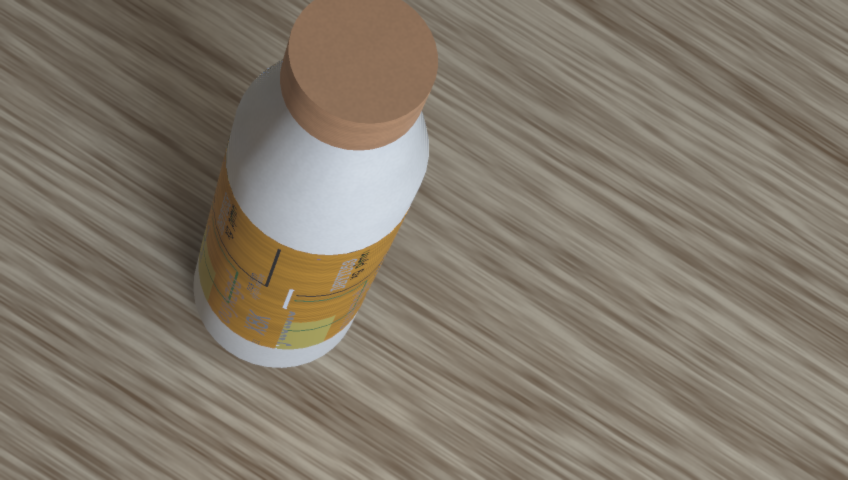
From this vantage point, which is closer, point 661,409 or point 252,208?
point 252,208

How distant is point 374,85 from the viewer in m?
0.39

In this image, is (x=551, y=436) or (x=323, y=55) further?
(x=551, y=436)

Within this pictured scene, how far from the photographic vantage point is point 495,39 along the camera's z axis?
21.95 inches

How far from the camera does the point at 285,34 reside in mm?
545

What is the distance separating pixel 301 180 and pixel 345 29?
3.6cm

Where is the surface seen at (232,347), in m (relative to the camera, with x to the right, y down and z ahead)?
(-0.048, 0.027, 0.505)

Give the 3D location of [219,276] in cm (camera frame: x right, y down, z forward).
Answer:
(-4.9, 0.9, 47.6)

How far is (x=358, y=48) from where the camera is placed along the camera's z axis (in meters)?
0.40

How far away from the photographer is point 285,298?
1.519ft

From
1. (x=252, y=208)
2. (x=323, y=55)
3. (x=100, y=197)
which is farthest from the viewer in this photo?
(x=100, y=197)

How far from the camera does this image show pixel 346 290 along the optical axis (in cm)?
46.4

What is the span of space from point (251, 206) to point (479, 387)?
112 mm

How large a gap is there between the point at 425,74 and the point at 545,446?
5.96 inches

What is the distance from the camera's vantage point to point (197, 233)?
1.702 ft

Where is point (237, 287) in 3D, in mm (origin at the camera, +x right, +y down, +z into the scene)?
(-44, 11, 470)

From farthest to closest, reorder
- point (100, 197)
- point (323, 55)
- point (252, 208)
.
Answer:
point (100, 197) → point (252, 208) → point (323, 55)

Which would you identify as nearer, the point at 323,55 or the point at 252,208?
the point at 323,55

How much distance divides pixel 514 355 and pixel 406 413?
34 mm

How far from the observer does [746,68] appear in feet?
1.87

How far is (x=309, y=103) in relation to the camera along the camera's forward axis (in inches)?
15.36

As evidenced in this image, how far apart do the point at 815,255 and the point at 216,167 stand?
167mm

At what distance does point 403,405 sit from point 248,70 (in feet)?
0.33
